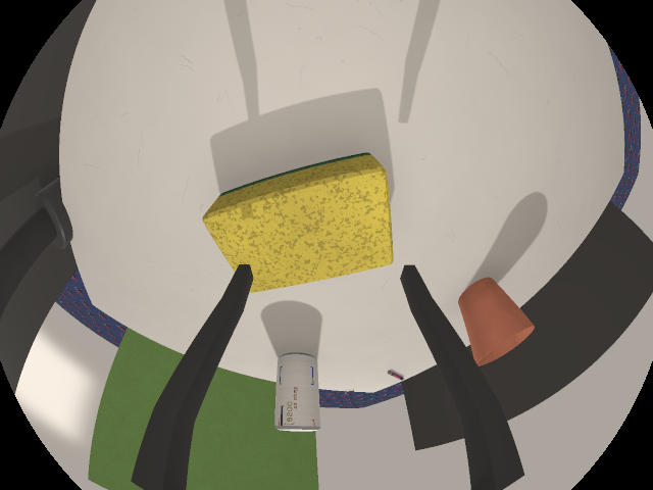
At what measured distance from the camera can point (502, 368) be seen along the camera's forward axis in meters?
0.376

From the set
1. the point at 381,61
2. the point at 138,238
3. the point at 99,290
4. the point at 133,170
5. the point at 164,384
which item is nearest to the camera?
the point at 381,61

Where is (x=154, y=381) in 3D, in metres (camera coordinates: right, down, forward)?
(-0.554, 0.439, 0.436)

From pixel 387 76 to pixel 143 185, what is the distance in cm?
19.9

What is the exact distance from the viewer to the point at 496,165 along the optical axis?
0.136 m

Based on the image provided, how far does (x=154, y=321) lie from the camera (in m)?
0.252

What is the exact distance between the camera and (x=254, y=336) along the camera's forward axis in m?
0.269

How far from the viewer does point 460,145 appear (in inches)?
5.04

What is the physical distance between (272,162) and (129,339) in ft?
2.649

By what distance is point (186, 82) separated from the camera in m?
0.090

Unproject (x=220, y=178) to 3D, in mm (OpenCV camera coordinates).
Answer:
(-75, -48, 136)

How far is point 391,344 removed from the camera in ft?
1.015

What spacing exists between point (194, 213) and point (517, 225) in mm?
326

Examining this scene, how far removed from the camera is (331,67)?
97mm

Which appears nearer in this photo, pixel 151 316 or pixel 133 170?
pixel 133 170

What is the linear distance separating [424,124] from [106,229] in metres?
0.316

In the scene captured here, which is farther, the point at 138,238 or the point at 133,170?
the point at 138,238
